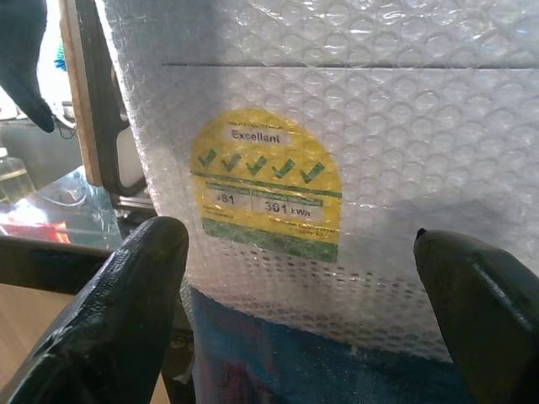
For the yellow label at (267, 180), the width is 0.081 m.
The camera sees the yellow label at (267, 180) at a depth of 0.172 m.
